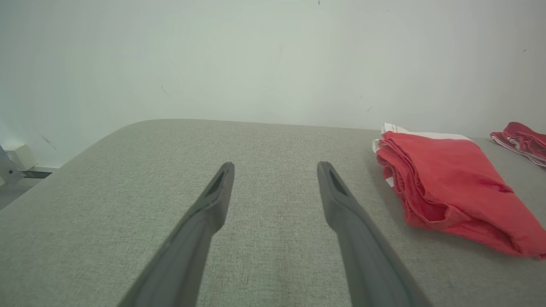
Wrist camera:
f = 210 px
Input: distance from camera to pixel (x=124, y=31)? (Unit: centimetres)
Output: 49.4 cm
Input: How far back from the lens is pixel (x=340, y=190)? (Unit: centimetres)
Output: 9.1 cm
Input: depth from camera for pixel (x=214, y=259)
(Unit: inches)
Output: 7.4 in
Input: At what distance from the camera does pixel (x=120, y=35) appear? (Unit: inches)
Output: 19.6 in
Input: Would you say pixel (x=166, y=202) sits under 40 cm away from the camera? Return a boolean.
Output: true
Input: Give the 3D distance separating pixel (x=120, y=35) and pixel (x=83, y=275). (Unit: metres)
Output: 0.577 m
